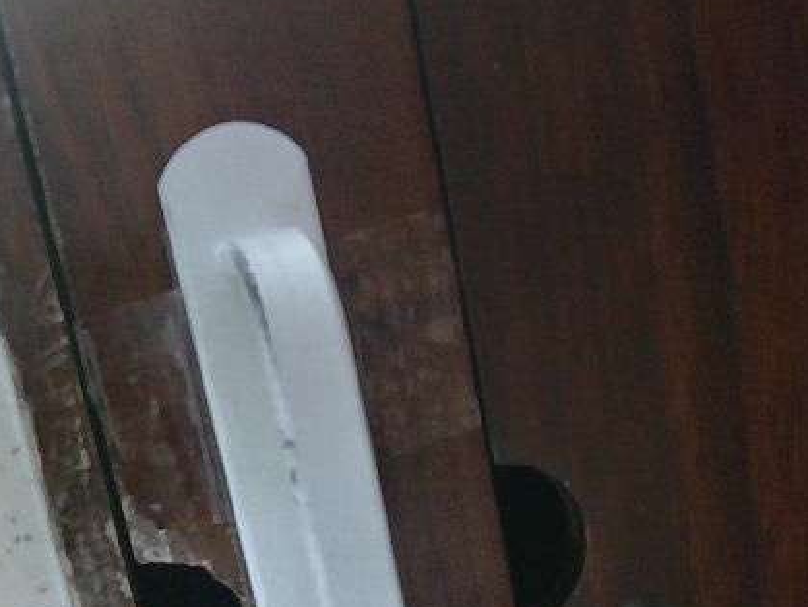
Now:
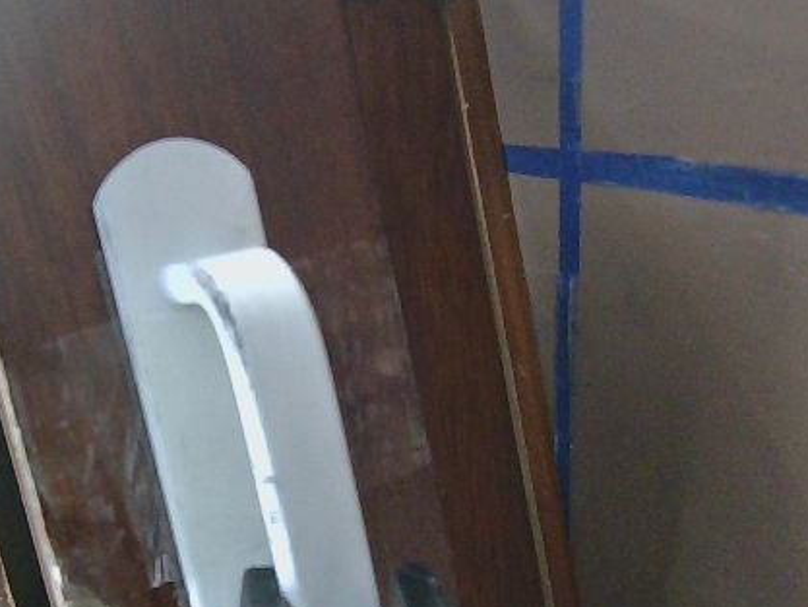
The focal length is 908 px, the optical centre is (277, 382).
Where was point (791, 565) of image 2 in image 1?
out of view
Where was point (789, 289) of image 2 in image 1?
out of view
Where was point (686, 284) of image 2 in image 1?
out of view
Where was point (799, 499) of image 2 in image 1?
out of view
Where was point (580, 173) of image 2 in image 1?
out of view
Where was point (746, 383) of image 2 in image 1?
out of view
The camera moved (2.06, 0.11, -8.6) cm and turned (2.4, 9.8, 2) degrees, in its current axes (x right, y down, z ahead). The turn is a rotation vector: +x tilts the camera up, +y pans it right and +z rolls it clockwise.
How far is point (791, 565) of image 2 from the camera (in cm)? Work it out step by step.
In image 1: out of view, so can't triangulate
Depth by eye ≈ 24.7 cm
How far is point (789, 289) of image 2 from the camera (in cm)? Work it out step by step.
In image 1: out of view, so can't triangulate
Depth by eye ≈ 22.5 cm
